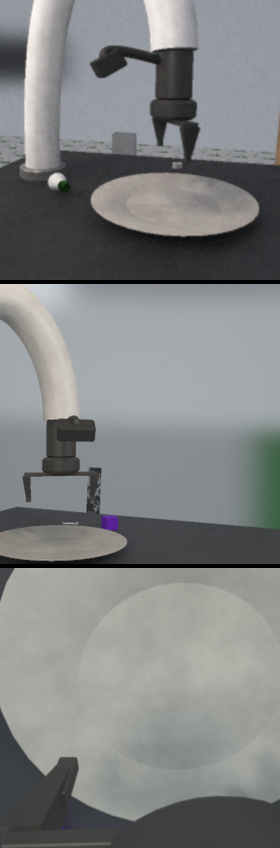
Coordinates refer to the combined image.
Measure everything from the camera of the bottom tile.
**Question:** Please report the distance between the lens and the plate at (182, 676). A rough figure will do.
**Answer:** approx. 213 mm

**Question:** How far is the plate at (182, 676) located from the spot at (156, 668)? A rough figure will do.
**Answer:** approx. 19 mm

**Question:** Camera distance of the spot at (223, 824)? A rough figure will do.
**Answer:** approx. 71 mm

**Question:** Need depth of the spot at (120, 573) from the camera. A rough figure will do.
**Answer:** approx. 179 mm

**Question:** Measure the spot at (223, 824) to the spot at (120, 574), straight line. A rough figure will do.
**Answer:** approx. 154 mm

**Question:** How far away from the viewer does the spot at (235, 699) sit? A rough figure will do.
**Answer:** approx. 219 mm

